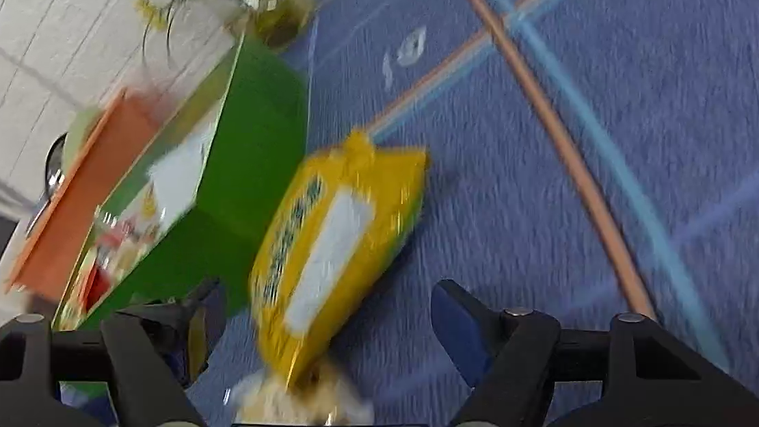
The 3D distance between the green box at x=254, y=150 and the yellow snack bag at x=349, y=206 comes to 11 cm.
Of the green box at x=254, y=150 and the yellow snack bag at x=349, y=206, the more distant from the viewpoint is the green box.
The true length of the yellow snack bag at x=349, y=206, not its pixel size, is 10 cm.
